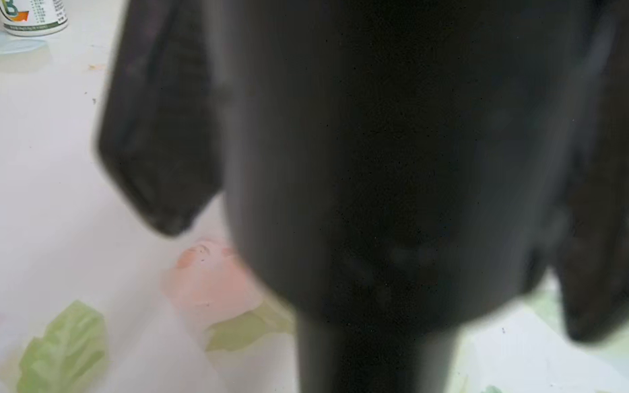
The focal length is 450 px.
whether the spot at pixel (58, 221) is farther from the viewer than the spot at pixel (149, 316)
Yes or no? Yes
From where this photo was taken, how far away is the spot at pixel (71, 121) in cm? The depth is 31.9 cm.
Looking at this photo, what's the depth of the spot at pixel (143, 373) in cm? I'd estimate 17.6 cm.
distance camera the spot at pixel (159, 389)
Measure in cm. Close to 17.1 cm.
How far does the camera sit from the spot at pixel (229, 329) in cm? Maybe 18.9 cm.
Can you tell how far the spot at pixel (172, 379) is from the camera in cm? The depth is 17.4 cm.
Find the distance between the spot at pixel (58, 221) and the spot at pixel (159, 389). Measure in cm. approx 11.5 cm
Measure how far the spot at pixel (71, 121) and the spot at pixel (172, 379) are from each other. Measure in cm. They're about 21.2 cm apart.
